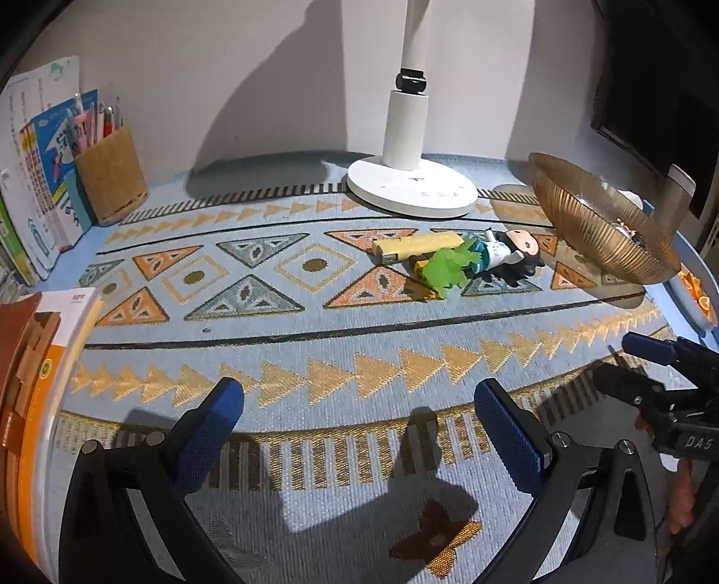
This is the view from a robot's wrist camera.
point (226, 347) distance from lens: 6.1 inches
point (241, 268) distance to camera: 8.0 inches
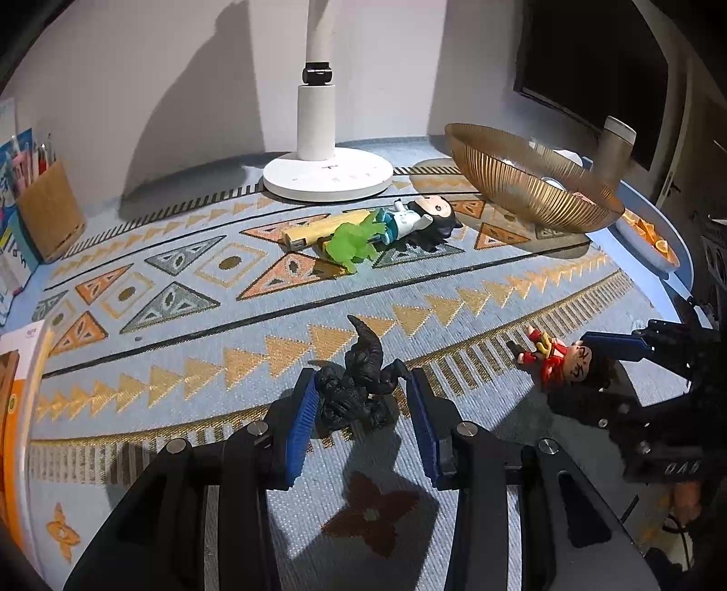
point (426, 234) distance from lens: 9.5 inches
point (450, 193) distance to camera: 12.3 inches
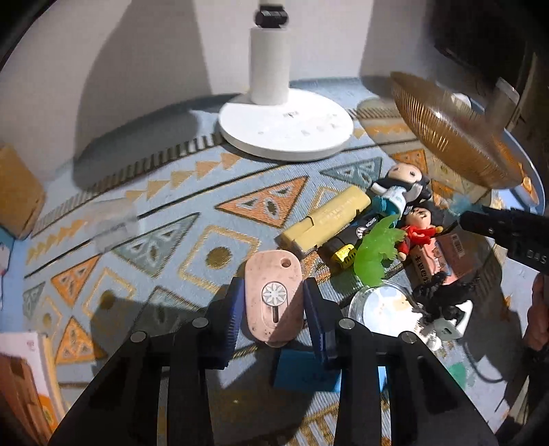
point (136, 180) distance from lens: 7.2 inches
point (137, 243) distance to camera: 5.8 inches
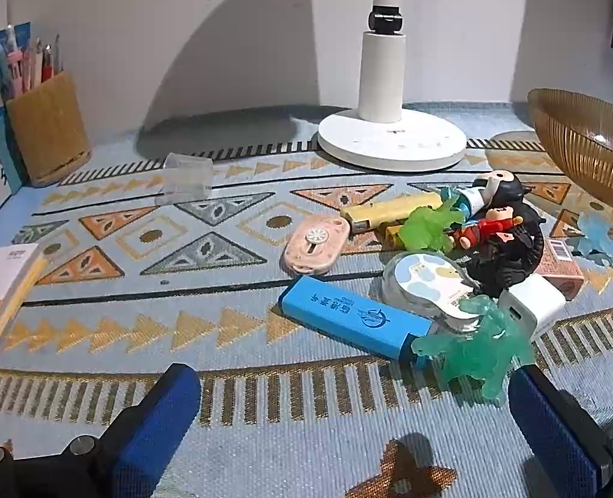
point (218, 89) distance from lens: 17.0 inches
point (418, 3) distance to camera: 14.4 inches
